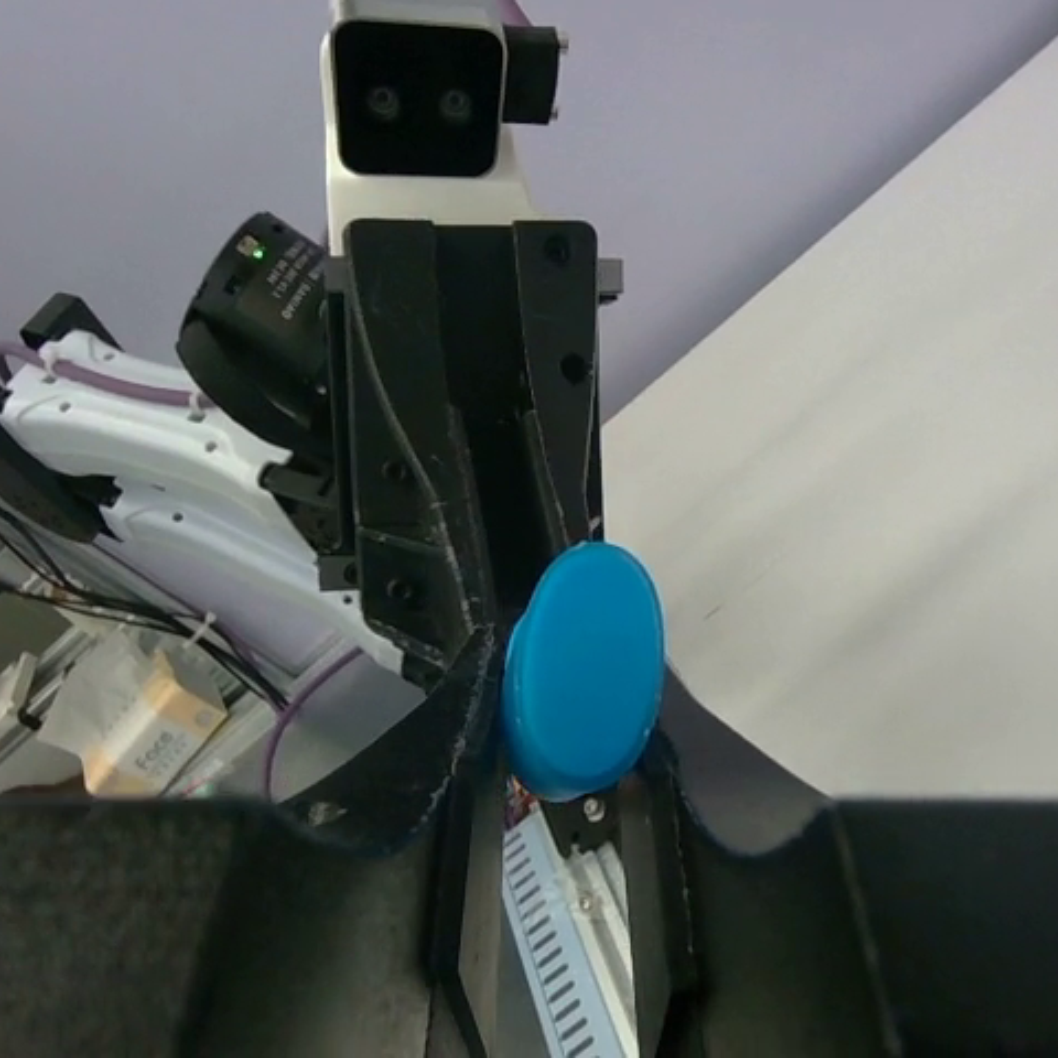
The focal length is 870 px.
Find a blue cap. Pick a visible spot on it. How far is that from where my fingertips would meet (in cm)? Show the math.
Where the fingertips would meet: pixel (565, 651), depth ≈ 14.9 cm
Blue cap: pixel (583, 682), depth ≈ 9.5 cm
Forward = object depth - fingertip depth = 9.5 - 14.9 = -5.4 cm
Right of the fingertips ≈ 0.3 cm
Down from the fingertips ≈ -0.4 cm
Total distance = sqrt(forward^2 + right^2 + down^2) = sqrt((-5.4)^2 + 0.3^2 + (-0.4)^2) = 5.4 cm
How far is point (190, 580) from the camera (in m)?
0.773
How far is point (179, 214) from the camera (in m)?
0.648
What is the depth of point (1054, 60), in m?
0.742
